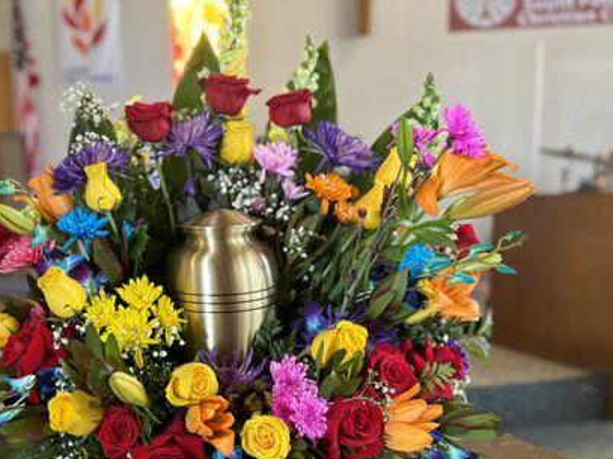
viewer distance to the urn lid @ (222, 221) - 175 centimetres
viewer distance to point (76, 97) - 194 centimetres
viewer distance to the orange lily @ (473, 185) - 171 centimetres
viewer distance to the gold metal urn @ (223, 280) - 174 centimetres
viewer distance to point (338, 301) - 183 centimetres
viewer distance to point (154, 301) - 174 centimetres
